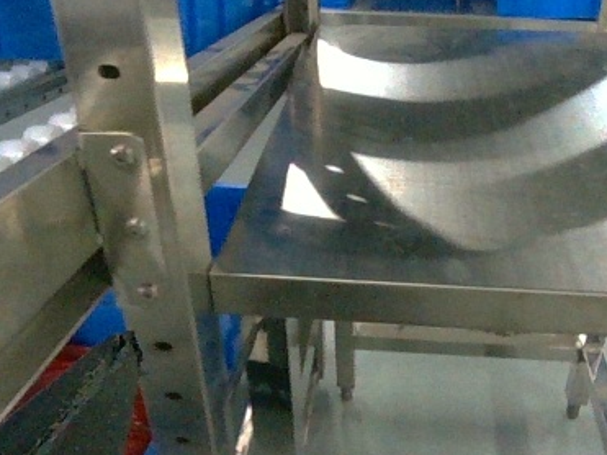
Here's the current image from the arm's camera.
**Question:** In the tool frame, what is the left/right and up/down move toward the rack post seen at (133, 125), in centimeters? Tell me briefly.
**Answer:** It's 12.4cm to the left and 7.2cm down.

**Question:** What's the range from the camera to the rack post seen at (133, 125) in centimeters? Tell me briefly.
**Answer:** The depth of the rack post seen at (133, 125) is 35.7cm.

